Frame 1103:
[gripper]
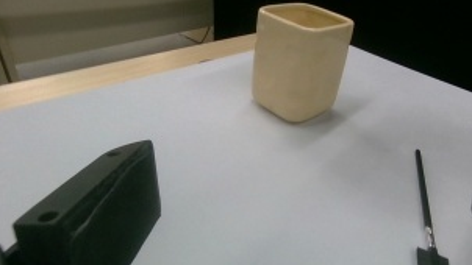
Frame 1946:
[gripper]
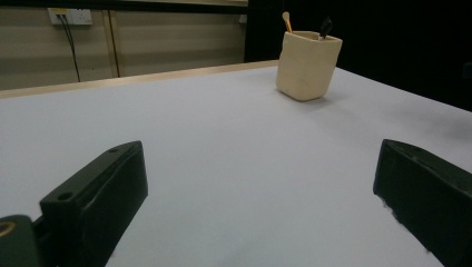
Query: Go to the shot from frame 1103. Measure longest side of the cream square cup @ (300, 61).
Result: 14.0 cm
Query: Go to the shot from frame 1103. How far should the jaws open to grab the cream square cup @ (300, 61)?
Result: 9.8 cm
